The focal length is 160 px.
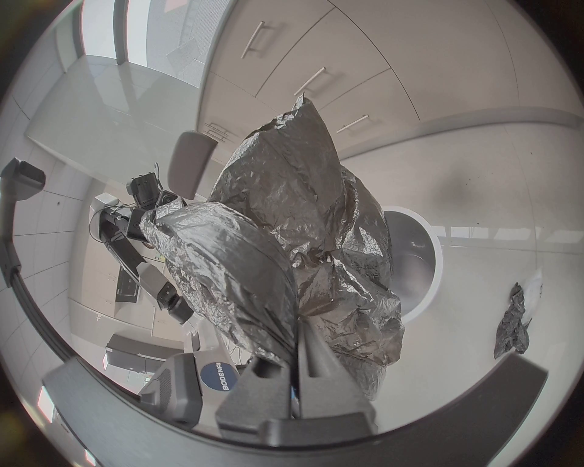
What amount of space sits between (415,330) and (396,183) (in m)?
0.503

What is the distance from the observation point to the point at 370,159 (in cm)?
66.0

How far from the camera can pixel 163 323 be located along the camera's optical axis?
1608 millimetres

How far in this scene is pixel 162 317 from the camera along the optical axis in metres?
1.631

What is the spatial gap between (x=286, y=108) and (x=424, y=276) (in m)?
0.760

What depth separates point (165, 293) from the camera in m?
0.402

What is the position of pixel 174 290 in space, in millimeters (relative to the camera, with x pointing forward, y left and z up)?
(432, 392, -189)

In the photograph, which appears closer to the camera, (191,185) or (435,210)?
(435,210)

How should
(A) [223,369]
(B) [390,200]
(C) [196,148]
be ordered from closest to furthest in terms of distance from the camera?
1. (A) [223,369]
2. (B) [390,200]
3. (C) [196,148]

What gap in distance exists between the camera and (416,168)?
0.461 metres

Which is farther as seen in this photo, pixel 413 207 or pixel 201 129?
pixel 201 129

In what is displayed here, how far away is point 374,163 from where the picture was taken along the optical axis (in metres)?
0.633

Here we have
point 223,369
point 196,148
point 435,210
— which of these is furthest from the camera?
point 196,148

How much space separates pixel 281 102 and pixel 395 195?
56.3 centimetres

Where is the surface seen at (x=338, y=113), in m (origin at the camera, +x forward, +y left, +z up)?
(0.489, -0.176, 0.454)

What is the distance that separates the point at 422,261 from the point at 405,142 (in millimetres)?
514

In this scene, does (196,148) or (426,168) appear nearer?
(426,168)

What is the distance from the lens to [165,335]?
1.554 m

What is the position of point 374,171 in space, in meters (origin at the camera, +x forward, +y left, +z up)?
(0.618, -0.366, 0.274)

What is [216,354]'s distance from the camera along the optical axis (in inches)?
10.43

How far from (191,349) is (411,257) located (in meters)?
0.685

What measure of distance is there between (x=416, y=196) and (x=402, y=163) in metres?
0.173

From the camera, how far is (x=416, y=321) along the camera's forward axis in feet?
1.052
